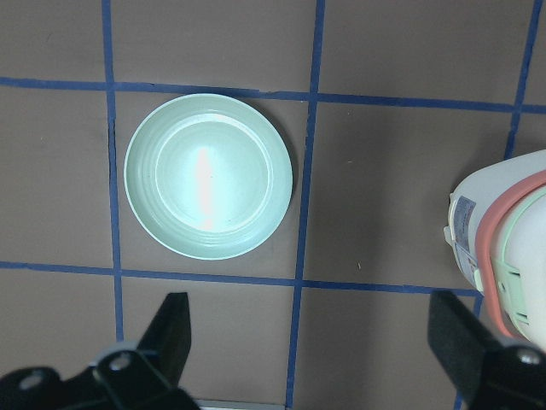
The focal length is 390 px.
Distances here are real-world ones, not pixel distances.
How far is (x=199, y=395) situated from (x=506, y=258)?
0.425 metres

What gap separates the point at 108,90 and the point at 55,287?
26.7 centimetres

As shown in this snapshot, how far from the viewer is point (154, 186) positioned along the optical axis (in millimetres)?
489

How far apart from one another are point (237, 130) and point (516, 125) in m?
0.336

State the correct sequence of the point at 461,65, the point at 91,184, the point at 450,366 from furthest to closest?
the point at 91,184 > the point at 461,65 > the point at 450,366

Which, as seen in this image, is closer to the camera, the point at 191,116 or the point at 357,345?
the point at 191,116

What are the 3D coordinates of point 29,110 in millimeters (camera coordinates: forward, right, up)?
(482, -303, 115)

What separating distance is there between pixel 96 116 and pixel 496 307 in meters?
0.481

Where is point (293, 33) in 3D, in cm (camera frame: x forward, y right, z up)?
(46.1, 2.0, 19.9)

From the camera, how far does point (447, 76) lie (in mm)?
466

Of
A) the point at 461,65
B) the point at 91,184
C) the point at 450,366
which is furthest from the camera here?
the point at 91,184

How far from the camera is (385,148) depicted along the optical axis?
48.1cm

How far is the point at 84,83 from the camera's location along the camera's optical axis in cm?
47.5

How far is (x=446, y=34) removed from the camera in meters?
0.458

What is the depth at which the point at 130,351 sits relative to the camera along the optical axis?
0.337 feet

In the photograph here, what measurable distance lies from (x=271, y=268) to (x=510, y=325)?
26.9 centimetres

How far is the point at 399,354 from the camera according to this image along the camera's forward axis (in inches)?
20.76

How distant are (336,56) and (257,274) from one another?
0.286 metres

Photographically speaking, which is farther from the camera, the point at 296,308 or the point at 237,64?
the point at 296,308

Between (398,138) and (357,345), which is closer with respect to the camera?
(398,138)

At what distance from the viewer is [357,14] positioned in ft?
1.497

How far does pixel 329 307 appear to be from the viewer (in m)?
0.518

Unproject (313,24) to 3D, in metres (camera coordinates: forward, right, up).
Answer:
(0.459, 0.043, 0.209)
